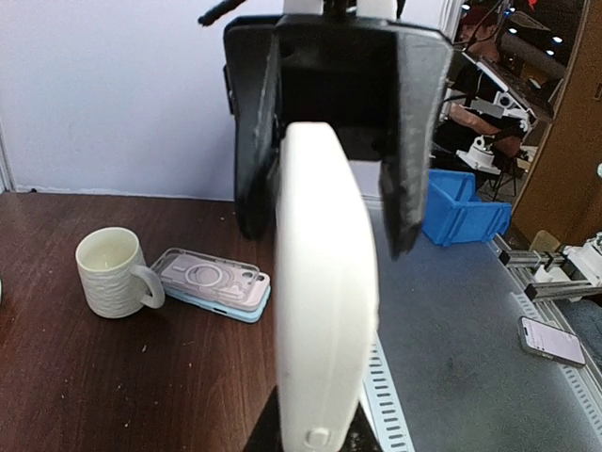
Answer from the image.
(1) Between the surface at (519,303) and the case @ (214,282), which is nearer the lens?
Solution: The case @ (214,282).
(2) Between the surface at (321,304) and the pale cup @ (114,273), which is nearer the lens?
Solution: The surface at (321,304).
(3) Between the surface at (503,84) and the surface at (509,111), which is nearer the lens?
Solution: The surface at (503,84).
(4) Between the surface at (253,322) and the surface at (219,188), which is nearer the lens?
Solution: The surface at (253,322).
(5) quick q: the surface at (459,292) under 10 inches from the cam?
Solution: No.
